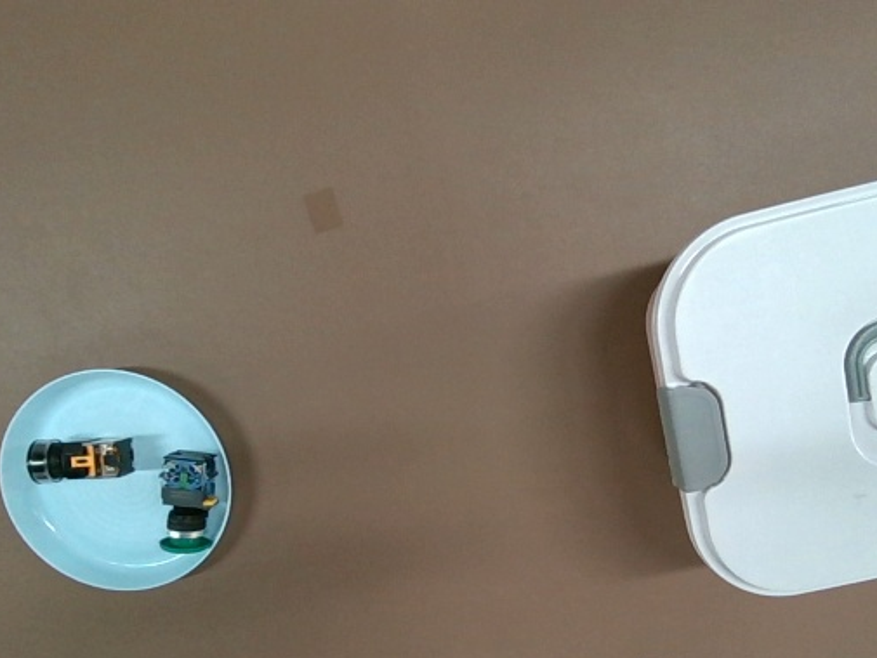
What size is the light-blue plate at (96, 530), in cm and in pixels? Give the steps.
Real span ≈ 18.4 cm
Edge pixels: (32, 396), (199, 563)
Span in pixels = √((199 - 32)² + (563 - 396)²) = 236 px
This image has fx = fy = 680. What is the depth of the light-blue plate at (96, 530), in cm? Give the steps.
Distance from the camera = focal length · real span / span in pixels = 680 · 18.4 / 236 = 53.0 cm
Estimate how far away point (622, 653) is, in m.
0.591
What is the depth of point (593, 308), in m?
0.535
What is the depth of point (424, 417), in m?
0.549
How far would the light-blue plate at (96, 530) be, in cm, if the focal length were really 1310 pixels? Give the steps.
Distance from the camera = focal length · real span / span in pixels = 1310 · 18.4 / 236 = 102.1 cm
